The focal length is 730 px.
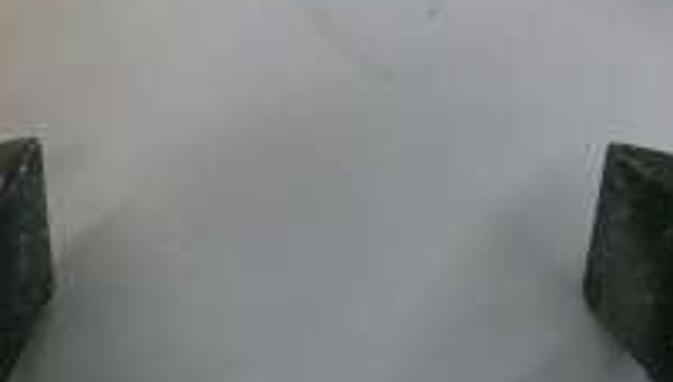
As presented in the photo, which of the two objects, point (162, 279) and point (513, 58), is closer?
point (162, 279)

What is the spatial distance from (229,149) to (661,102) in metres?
0.071

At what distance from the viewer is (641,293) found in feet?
0.285

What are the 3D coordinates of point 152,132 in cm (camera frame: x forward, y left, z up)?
(11.1, 2.9, 0.9)

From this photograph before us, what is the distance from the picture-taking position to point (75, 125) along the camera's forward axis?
0.110m

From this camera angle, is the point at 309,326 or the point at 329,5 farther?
the point at 329,5

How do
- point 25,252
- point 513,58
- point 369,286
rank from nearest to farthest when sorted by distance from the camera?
point 25,252
point 369,286
point 513,58

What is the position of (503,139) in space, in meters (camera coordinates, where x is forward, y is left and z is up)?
(0.118, -0.026, 0.008)

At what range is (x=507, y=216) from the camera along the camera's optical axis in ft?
0.368

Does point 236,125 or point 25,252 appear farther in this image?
point 236,125

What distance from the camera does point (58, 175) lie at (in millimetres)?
106

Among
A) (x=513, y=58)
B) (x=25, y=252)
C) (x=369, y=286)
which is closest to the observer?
(x=25, y=252)

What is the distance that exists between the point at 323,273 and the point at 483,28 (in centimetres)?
5.3

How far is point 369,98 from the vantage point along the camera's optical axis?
0.118 metres

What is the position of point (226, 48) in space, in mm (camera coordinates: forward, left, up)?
(119, 19, 24)

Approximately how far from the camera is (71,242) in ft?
0.334

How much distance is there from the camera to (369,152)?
0.375 feet

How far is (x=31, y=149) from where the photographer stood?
0.084 m

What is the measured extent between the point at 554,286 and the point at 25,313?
2.86 inches

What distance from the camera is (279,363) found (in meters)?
0.099

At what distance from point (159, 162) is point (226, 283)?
22mm

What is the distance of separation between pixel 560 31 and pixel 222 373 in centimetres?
8.1
